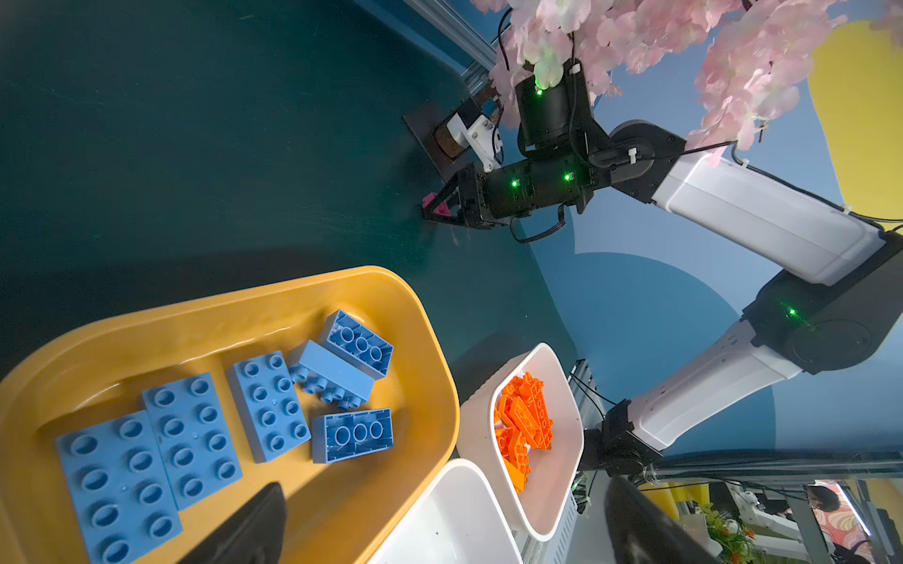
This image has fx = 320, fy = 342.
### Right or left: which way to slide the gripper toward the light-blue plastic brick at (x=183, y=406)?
Hmm, left.

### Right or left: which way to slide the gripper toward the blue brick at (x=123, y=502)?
Hmm, left.

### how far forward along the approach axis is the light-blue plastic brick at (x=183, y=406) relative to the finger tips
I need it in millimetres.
The light-blue plastic brick at (x=183, y=406): 78 mm.

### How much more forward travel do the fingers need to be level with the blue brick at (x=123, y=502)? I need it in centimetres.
Around 3.8 cm forward.

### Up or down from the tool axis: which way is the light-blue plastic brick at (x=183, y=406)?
The gripper should go down.

